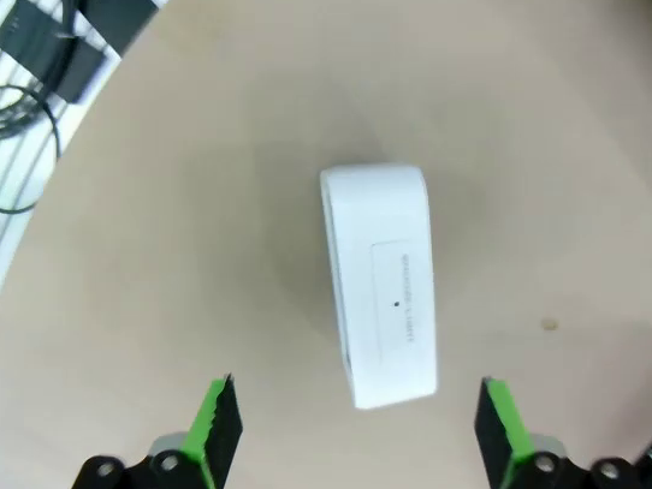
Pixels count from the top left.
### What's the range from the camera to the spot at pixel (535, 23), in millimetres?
The camera is 253 mm from the spot at pixel (535, 23).

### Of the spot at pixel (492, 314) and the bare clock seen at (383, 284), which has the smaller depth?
That's the bare clock seen at (383, 284).

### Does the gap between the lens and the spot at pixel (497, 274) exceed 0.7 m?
no

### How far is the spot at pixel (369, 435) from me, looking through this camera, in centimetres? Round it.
Roughly 32 cm from the viewpoint.

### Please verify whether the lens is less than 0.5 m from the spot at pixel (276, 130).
yes

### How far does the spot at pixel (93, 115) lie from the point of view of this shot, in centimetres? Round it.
25 cm.

